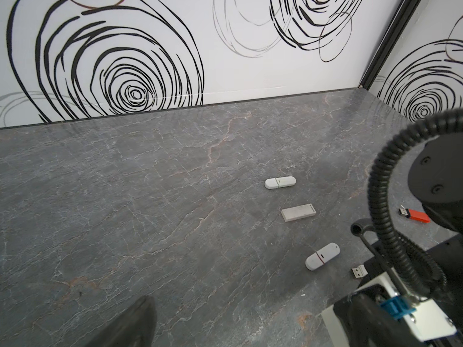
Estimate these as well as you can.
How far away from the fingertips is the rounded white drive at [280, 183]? 0.279 m.
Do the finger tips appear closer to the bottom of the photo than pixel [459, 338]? No.
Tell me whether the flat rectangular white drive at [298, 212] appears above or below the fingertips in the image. Above.
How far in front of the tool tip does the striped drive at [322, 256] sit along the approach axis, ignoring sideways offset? 0.157 m.
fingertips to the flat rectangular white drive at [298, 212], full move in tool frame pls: Right: 0.074 m, down: 0.096 m and forward: 0.215 m.
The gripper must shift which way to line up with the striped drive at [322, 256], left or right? Right.
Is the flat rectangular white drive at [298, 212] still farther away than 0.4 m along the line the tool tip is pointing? No.
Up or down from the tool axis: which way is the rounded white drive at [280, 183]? Down.
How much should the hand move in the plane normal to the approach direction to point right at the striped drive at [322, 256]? Right: 0.100 m and down: 0.125 m.
